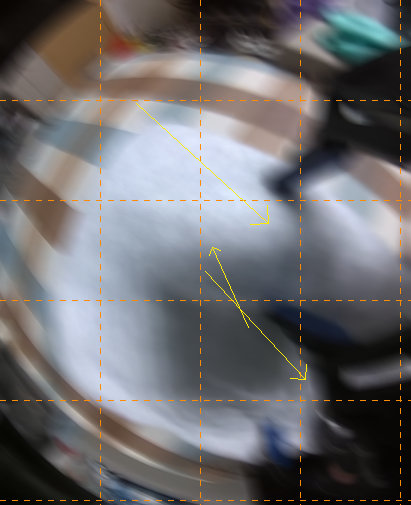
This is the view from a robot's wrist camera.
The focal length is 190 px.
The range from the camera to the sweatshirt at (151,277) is 12.1 cm.
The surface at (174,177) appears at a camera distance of 12.3 cm.
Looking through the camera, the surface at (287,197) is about 11.9 cm away.
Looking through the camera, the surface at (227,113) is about 17.9 cm away.
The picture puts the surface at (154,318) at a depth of 12.0 cm.
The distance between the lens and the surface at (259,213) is 11.6 cm.
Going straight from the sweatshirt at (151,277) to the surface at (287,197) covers 10.2 cm.
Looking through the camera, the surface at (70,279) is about 12.5 cm away.
